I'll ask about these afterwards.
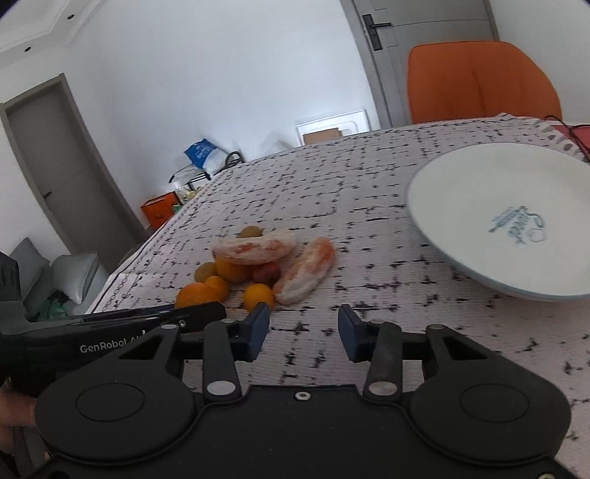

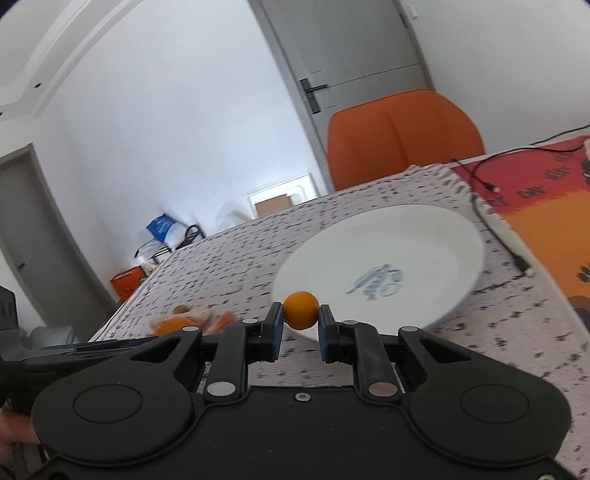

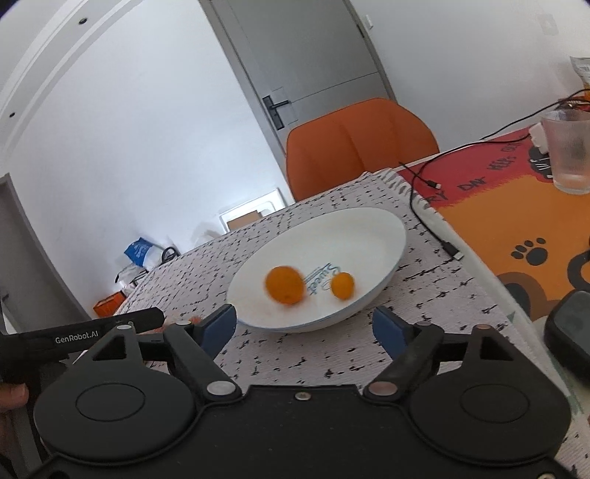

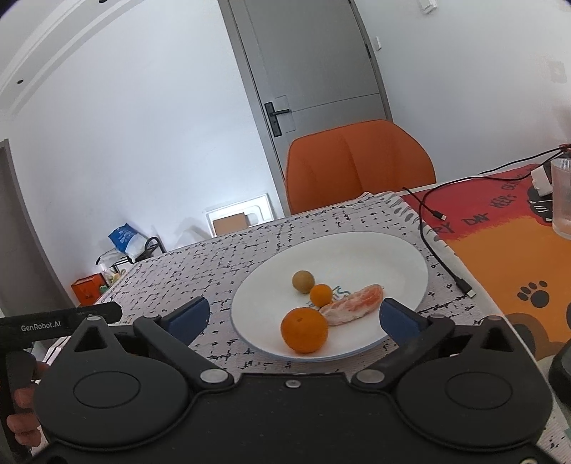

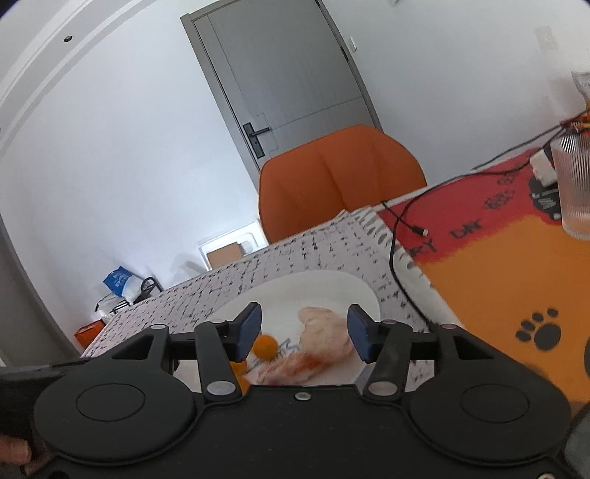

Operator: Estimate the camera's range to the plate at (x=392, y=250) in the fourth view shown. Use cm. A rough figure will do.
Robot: 29 centimetres
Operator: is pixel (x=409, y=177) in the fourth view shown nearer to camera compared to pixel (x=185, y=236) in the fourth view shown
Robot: yes
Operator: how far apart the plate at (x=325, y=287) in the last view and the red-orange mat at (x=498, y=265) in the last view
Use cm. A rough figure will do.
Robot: 18 centimetres
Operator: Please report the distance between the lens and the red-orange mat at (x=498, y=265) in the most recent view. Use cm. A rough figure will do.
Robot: 23 centimetres
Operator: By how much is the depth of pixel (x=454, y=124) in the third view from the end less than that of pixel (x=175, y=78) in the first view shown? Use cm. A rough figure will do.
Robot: 59 centimetres
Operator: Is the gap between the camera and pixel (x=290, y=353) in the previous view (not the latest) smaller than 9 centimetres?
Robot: no
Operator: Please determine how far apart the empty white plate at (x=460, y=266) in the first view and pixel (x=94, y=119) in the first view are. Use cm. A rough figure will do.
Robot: 305 centimetres
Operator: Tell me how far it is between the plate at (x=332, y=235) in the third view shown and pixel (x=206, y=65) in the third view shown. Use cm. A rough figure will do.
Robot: 172 centimetres
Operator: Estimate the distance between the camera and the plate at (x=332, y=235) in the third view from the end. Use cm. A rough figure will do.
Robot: 35 centimetres
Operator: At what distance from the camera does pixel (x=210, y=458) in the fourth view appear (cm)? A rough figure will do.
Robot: 3 centimetres
